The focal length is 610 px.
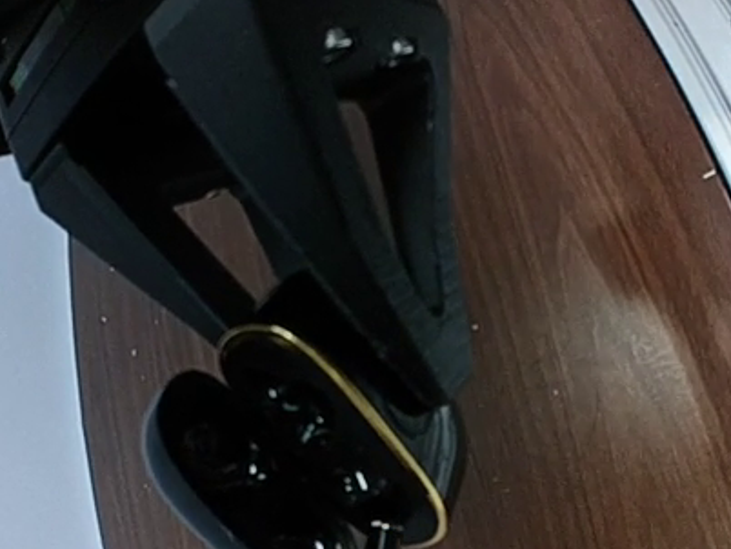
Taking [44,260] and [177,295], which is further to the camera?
[44,260]

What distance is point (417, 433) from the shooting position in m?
0.100

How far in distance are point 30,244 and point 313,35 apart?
31.62 inches

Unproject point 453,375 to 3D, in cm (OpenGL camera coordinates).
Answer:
(1.5, -1.8, -10.5)

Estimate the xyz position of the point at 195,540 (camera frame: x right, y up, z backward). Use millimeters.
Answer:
(-154, -236, -498)

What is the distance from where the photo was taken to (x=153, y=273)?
0.107m

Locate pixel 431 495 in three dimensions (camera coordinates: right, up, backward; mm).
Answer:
(11, -37, -98)

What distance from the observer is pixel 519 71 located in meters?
0.341

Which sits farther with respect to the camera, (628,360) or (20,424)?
(20,424)

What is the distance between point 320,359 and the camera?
9.1 centimetres

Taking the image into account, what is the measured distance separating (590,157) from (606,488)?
172 millimetres

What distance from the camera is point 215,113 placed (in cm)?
8.2

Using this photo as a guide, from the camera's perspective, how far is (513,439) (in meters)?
0.316

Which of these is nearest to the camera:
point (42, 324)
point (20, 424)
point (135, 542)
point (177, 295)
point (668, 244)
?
point (177, 295)

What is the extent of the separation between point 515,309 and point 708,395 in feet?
0.375

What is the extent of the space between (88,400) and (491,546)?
54.0 centimetres

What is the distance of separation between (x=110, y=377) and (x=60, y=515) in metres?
0.189

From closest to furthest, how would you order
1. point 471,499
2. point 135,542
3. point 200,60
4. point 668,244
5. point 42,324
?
point 200,60, point 668,244, point 471,499, point 135,542, point 42,324

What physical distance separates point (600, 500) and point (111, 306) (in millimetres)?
552

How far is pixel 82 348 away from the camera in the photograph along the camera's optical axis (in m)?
0.696

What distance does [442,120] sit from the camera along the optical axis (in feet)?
0.377

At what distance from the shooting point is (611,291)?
0.291m

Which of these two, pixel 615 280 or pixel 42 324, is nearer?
pixel 615 280
